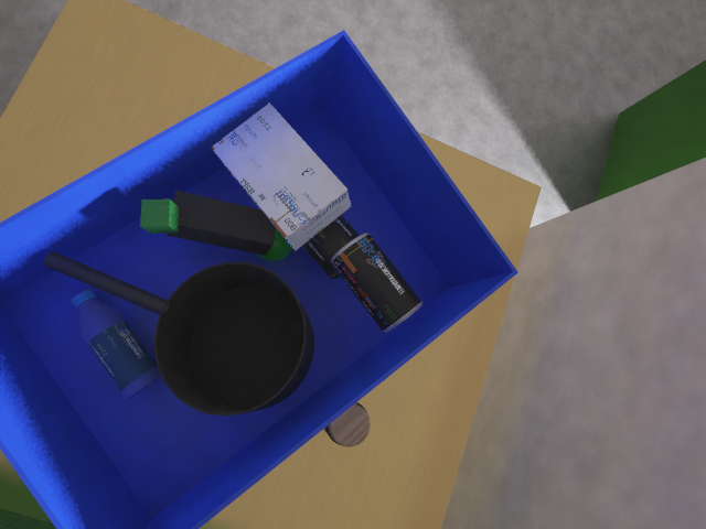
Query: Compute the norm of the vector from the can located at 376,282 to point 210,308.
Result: 0.293 meters.
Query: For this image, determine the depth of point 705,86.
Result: 1.496 meters.
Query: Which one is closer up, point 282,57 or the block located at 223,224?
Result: The block located at 223,224.
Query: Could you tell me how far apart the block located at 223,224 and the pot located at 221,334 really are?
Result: 0.185 meters.
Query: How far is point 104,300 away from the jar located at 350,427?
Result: 0.420 meters.
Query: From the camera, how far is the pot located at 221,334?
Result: 0.747 meters.
